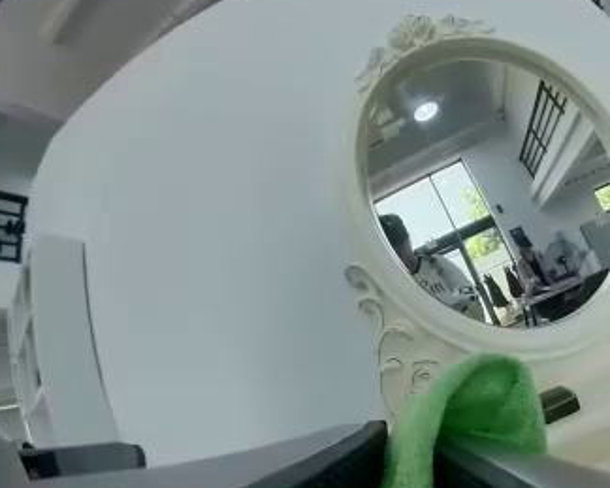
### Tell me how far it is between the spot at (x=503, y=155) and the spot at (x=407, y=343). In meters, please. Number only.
0.398

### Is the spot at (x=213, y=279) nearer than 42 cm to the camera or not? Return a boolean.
false

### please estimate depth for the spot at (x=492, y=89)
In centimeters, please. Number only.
46.3

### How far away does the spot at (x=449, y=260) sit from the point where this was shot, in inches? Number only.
17.2

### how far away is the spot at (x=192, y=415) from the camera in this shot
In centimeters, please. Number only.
71.0

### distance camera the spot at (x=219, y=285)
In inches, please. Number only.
27.7

